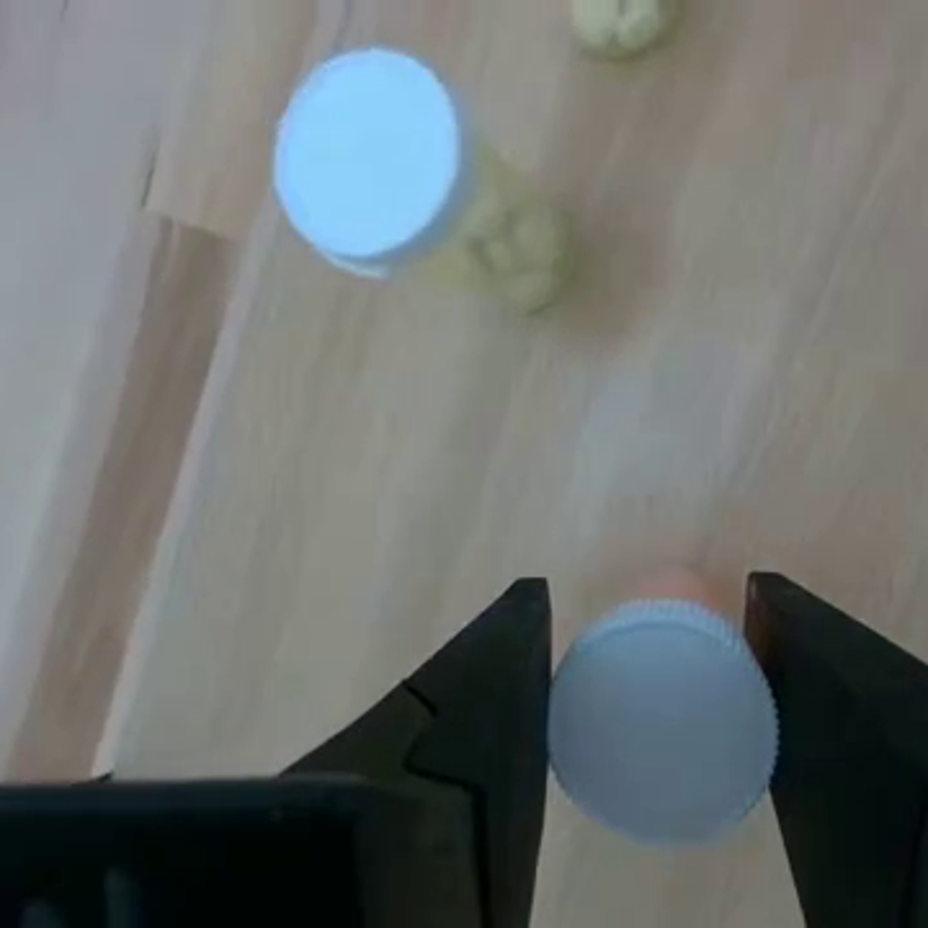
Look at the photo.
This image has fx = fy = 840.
Operator: If this picture were rotated 90 degrees counterclockwise, which of the small white cap @ (663, 699) or the small white-capped bottle @ (406, 197) would be further left?
Robot: The small white-capped bottle
Operator: If you cropped rows off the top of the photo one at a time, which of the small white cap @ (663, 699) or the small white-capped bottle @ (406, 197) would disappear first?
Robot: The small white-capped bottle
Operator: Cutting the photo along a vertical line between the small white cap @ (663, 699) and the small white-capped bottle @ (406, 197), which half, right or left, would the small white-capped bottle @ (406, 197) end up in?
Robot: Left
Operator: A point one quarter of the way from the small white cap @ (663, 699) toward the small white-capped bottle @ (406, 197) lies on which side of the small white cap @ (663, 699), left or right?
Robot: Left
